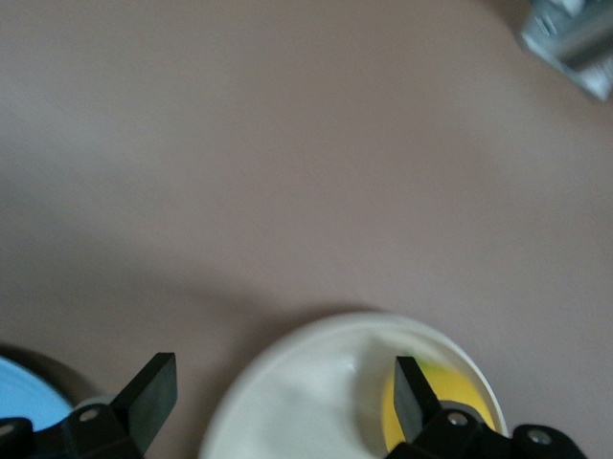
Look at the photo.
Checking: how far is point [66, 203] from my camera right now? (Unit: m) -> I'd estimate 0.216 metres.
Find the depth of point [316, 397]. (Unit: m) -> The camera is 0.229 metres from point [316, 397].
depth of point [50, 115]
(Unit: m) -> Estimated at 0.216 metres.
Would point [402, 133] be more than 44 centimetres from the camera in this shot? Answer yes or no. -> No
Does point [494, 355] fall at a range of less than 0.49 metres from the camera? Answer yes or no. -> Yes
